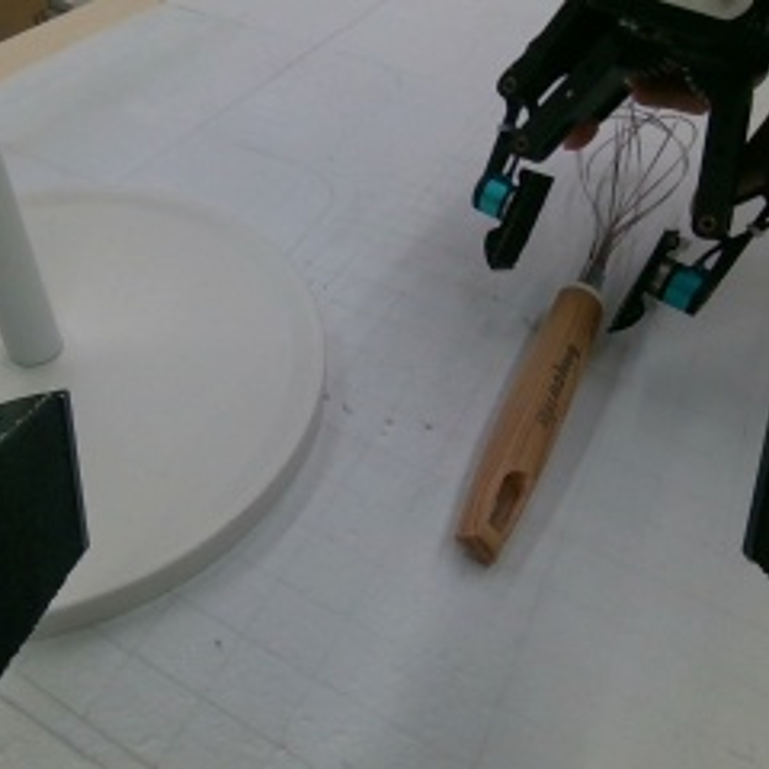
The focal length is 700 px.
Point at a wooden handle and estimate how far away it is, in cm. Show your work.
Location: (543, 392)
Edge pixels: (500, 409), (556, 433)
Size in the image = sqrt((556 - 500)**2 + (433 - 409)**2) = 61 px
Actual size ~ 2.0 cm
Distance = focal length * actual size / size in the image = 700 * 2.0 / 61 = 23.0 cm
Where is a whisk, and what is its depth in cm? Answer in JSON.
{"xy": [636, 165], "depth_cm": 39.1}
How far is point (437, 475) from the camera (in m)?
0.240
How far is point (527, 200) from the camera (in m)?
0.269
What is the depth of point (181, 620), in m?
0.201
